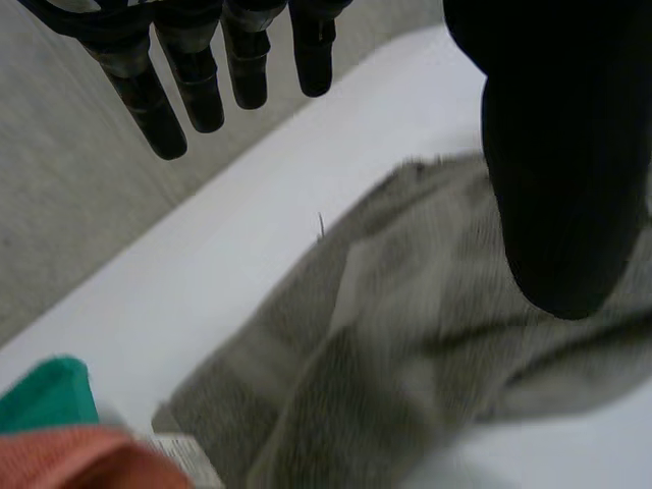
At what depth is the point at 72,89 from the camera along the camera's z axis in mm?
531

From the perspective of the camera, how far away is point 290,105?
782 millimetres

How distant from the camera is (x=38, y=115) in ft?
1.67

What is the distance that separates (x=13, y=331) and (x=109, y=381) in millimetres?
277

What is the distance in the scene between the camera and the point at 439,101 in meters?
0.52

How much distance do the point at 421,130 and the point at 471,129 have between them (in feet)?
0.22

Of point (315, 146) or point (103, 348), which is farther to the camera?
point (315, 146)

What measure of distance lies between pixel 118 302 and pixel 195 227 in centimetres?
13.6

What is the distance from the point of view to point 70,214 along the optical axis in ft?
1.80

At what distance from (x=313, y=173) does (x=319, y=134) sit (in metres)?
0.14

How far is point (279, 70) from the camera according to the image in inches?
29.61

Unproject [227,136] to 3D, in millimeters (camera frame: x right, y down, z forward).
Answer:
(-173, -195, 697)

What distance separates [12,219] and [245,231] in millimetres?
310

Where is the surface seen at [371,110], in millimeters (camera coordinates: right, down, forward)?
(68, -210, 610)

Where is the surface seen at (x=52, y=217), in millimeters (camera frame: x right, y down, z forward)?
(-370, -41, 535)

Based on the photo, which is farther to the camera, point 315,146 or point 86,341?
point 315,146

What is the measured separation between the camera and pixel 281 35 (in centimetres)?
74.6

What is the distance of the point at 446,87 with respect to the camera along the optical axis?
55.3cm

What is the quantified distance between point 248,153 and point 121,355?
0.44 metres

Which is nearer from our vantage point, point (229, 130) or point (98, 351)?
point (98, 351)

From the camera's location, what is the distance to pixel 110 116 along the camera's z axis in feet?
1.86
